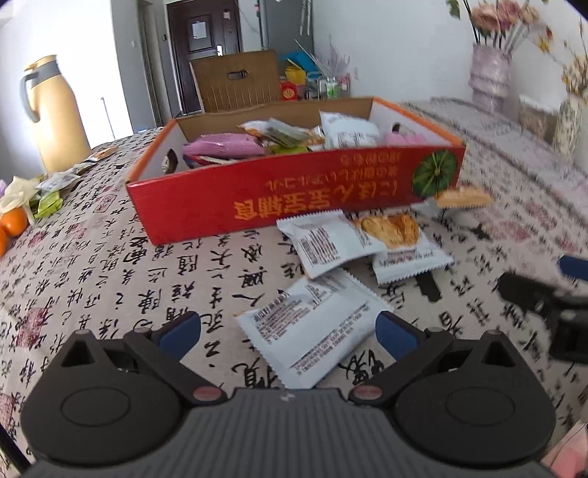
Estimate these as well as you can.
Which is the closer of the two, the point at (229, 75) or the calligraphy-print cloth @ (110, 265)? the calligraphy-print cloth @ (110, 265)
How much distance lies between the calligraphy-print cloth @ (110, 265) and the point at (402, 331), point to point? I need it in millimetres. 251 millimeters
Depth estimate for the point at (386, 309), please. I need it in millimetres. 172 millimeters
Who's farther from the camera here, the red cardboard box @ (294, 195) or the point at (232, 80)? the point at (232, 80)
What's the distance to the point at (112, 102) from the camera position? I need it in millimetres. 2011 millimeters
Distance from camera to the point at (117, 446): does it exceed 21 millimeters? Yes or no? yes
